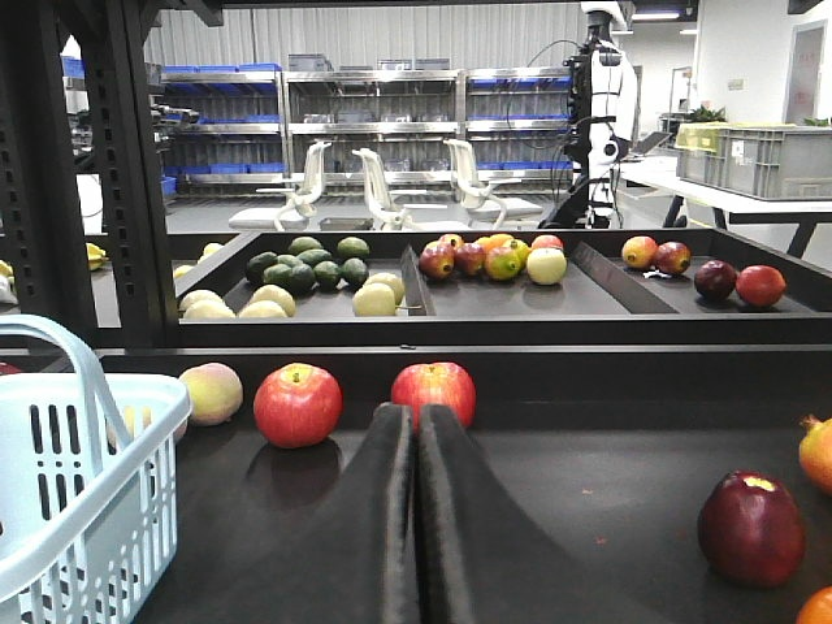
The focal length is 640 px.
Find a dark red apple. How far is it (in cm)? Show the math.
Pixel: (752, 533)
Edges: (752, 471), (752, 585)
Size in the image = 585 − 471 = 114 px
Real size ≈ 8.6 cm
Depth = focal length × real size ÷ size in the image = 640 × 8.6 ÷ 114 = 48.3 cm
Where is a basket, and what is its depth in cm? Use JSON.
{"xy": [87, 503], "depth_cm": 38.3}
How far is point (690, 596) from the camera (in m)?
0.508
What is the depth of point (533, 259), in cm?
138.8
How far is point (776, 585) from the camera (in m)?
0.501
